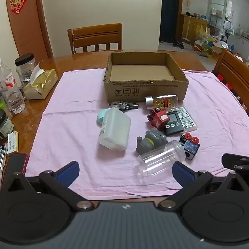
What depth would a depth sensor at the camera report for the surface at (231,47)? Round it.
About 3.0 m from the camera.
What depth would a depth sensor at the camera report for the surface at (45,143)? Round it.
About 0.3 m from the camera.
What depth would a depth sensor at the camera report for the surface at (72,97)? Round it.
About 0.5 m from the camera.
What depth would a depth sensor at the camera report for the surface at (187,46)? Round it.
About 3.0 m from the camera.
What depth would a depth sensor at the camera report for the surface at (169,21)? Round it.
About 3.0 m from the camera.
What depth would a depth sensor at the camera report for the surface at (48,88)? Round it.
About 0.5 m from the camera.
